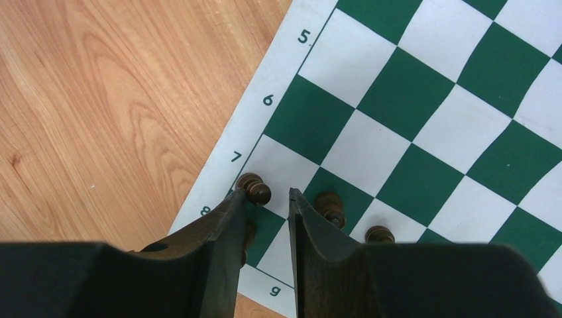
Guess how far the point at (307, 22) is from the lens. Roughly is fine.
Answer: approx. 15 centimeters
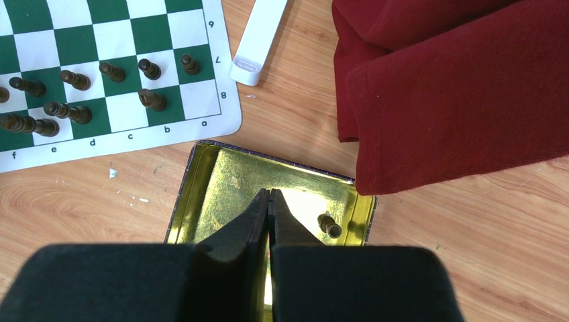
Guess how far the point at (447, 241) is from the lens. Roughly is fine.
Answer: approx. 32 centimeters
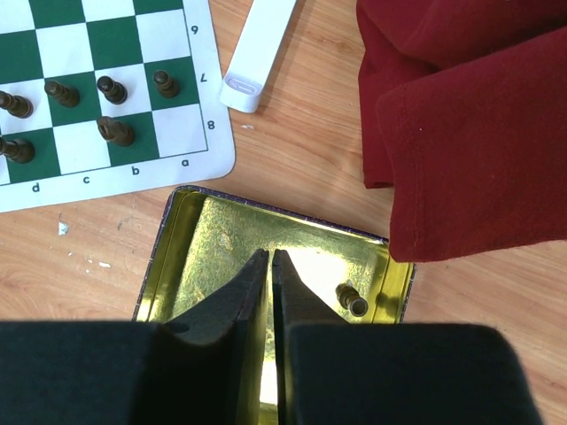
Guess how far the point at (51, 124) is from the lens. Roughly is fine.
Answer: approx. 28 centimeters
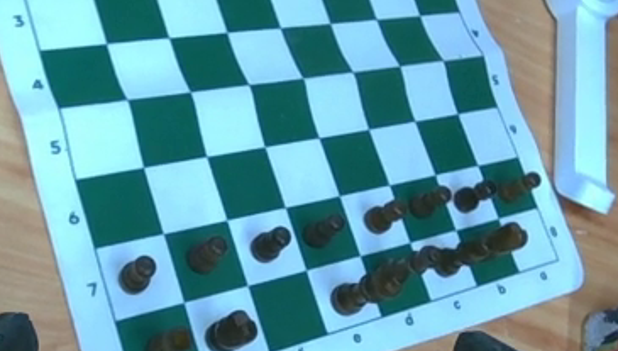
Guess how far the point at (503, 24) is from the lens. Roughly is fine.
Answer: approx. 55 centimeters
